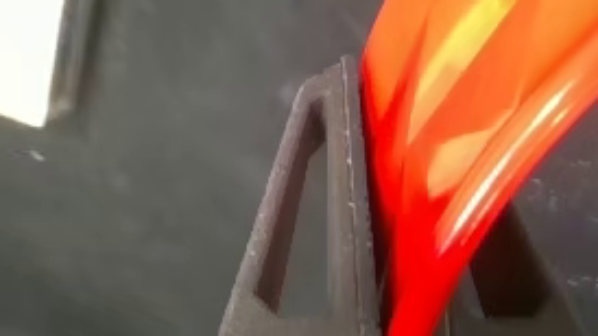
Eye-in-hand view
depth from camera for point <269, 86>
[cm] 19.3 centimetres
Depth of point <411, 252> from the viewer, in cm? 7.9 centimetres
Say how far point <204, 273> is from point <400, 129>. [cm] 13.5 centimetres
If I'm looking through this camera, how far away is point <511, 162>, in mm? 67 millimetres
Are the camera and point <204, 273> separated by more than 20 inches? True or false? false
